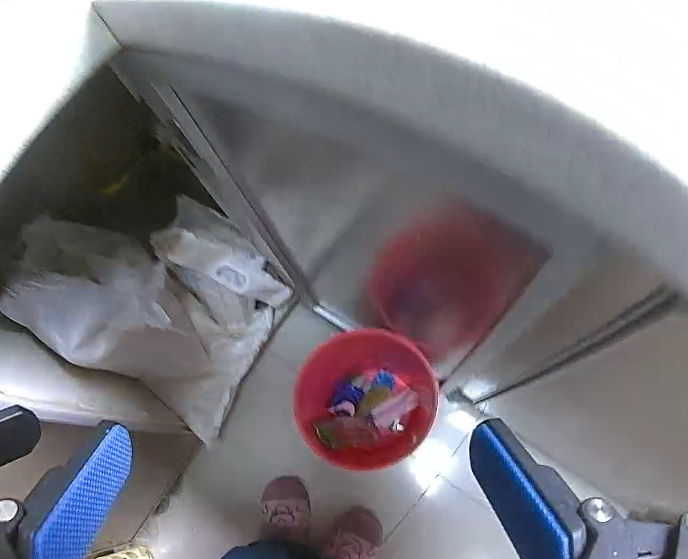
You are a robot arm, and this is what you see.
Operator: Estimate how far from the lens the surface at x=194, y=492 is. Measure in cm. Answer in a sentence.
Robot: Along the camera's viewing axis, the surface at x=194, y=492 is 81.0 cm out.
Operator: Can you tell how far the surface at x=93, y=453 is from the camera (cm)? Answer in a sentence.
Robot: The camera sees the surface at x=93, y=453 at a depth of 7.9 cm.
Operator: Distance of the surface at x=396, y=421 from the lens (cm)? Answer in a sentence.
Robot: The estimated depth of the surface at x=396, y=421 from the camera is 72.1 cm.
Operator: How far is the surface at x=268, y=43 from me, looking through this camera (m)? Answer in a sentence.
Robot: The camera sees the surface at x=268, y=43 at a depth of 0.144 m.
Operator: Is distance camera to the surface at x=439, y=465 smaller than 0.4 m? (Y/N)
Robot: N
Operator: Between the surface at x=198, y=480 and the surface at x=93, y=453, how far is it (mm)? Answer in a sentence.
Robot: A straight line from the surface at x=93, y=453 to the surface at x=198, y=480 would be 899 mm long.
